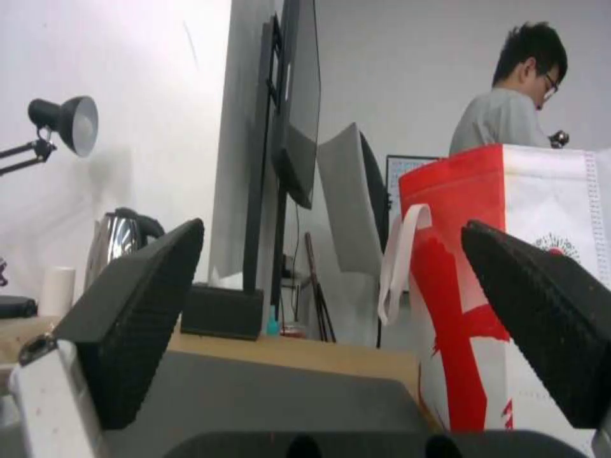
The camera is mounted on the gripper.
Pixel (342,203) or pixel (185,44), farther from camera?
Options: pixel (185,44) | pixel (342,203)
pixel (342,203)
What is the depth value of pixel (454,419)?
Options: 58.8 centimetres | 34.6 centimetres
34.6 centimetres
Estimate how far from the lens pixel (489,417) is.
Options: 30.0 centimetres | 44.5 centimetres
30.0 centimetres
the depth at pixel (281,86)?
Options: 47.8 centimetres | 171.4 centimetres | 90.5 centimetres
90.5 centimetres
which one is more distant pixel (464,352) or pixel (170,84)
Options: pixel (170,84) | pixel (464,352)
pixel (170,84)
